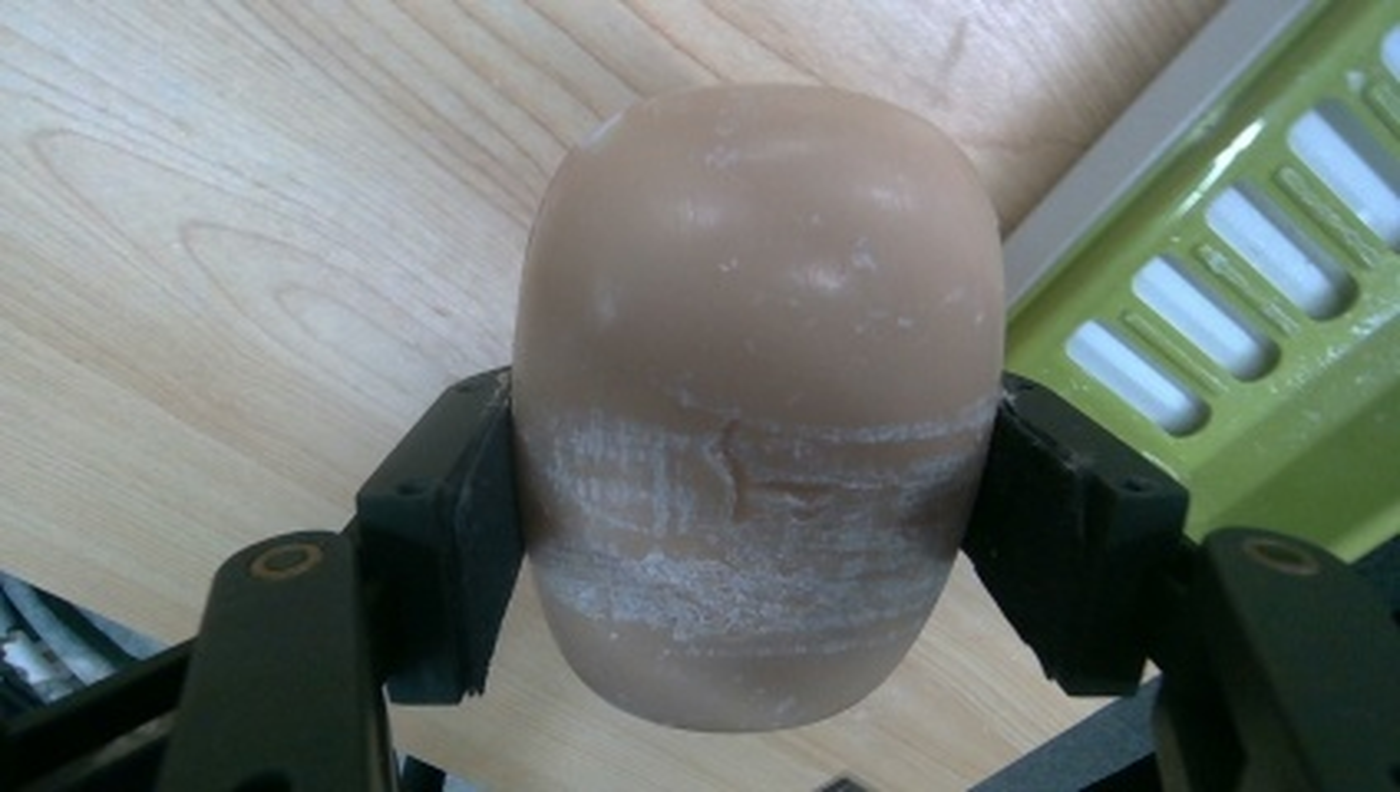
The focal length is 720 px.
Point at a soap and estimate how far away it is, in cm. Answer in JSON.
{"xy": [754, 374], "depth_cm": 7.1}
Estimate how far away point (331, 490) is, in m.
0.18
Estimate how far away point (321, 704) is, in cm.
5.1
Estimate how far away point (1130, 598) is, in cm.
7.3
